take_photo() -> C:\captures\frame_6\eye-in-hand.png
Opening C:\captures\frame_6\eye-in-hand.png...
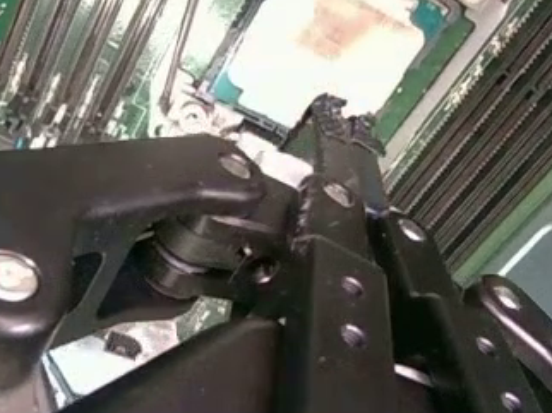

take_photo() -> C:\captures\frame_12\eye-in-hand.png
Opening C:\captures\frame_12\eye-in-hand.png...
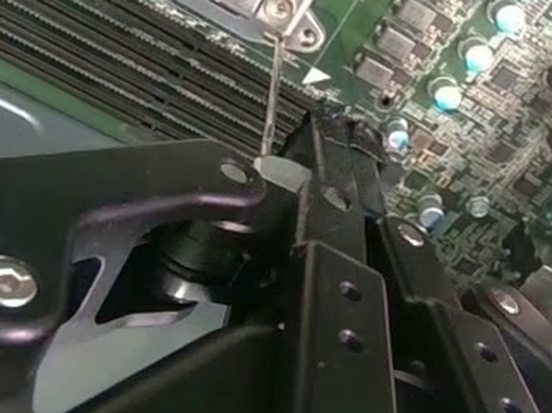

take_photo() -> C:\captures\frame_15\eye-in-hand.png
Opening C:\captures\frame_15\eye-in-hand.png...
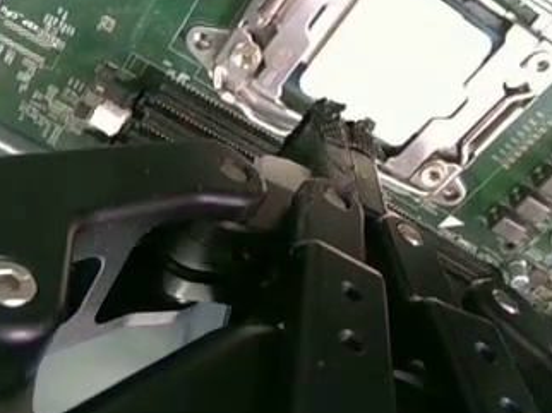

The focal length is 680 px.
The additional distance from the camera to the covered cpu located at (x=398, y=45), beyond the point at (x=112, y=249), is 9.2 cm.
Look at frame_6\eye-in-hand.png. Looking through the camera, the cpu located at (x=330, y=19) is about 17.6 cm away.
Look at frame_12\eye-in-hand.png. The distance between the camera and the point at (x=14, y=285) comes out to 7.0 cm.
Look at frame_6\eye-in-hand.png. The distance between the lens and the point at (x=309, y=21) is 17.7 cm.
